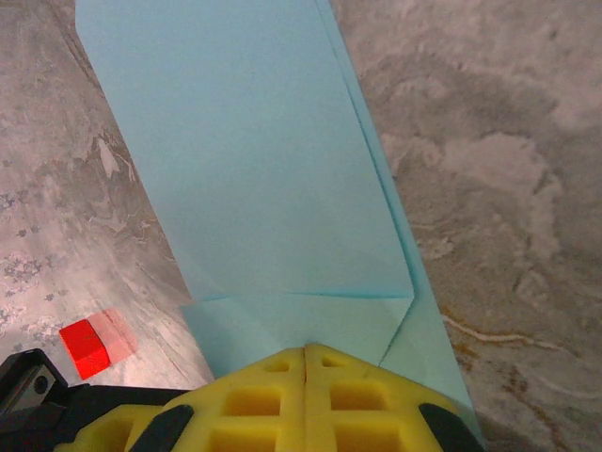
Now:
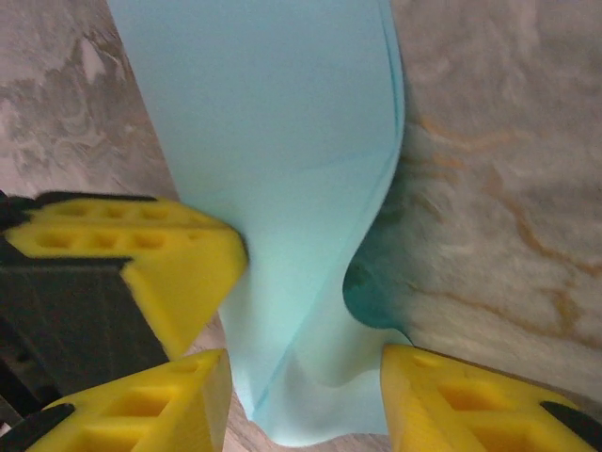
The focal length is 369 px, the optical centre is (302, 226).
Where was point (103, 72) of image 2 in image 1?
[118, 170]
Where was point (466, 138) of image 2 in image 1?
[476, 329]
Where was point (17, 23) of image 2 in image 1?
[49, 114]
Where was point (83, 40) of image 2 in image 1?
[99, 140]
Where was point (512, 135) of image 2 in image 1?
[532, 341]
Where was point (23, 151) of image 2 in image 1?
[64, 219]
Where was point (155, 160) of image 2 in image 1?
[170, 258]
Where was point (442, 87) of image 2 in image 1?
[443, 268]
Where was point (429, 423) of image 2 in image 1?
on the gripper
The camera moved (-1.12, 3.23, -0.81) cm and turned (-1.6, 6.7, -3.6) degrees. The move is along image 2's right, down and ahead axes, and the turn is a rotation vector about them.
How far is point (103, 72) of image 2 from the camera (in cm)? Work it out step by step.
Match in image 1: (118, 170)
Lens distortion: small
Corrected for the turn = (118, 170) rotated by (1.6, -6.7, 3.6) degrees = (64, 141)
Parallax in y = 141 - 72 = 69 px
Pixels from centre = 141 - 226 = -85 px
Depth = (focal length * move down - pixels from centre * move ahead) / parallax = (369 * 3.23 - (-85) * (-0.81)) / 69 = (1191.87 - 68.85) / 69 = 1123.02 / 69 = 16.3 cm
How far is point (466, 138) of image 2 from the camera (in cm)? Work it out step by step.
Match in image 1: (476, 329)
Lens distortion: small
Corrected for the turn = (476, 329) rotated by (1.6, -6.7, 3.6) degrees = (419, 322)
Parallax in y = 322 - 138 = 184 px
Pixels from centre = 322 - 226 = 96 px
Depth = (focal length * move down - pixels from centre * move ahead) / parallax = (369 * 3.23 - 96 * (-0.81)) / 184 = (1191.87 - (-77.76)) / 184 = 1269.63 / 184 = 6.9 cm
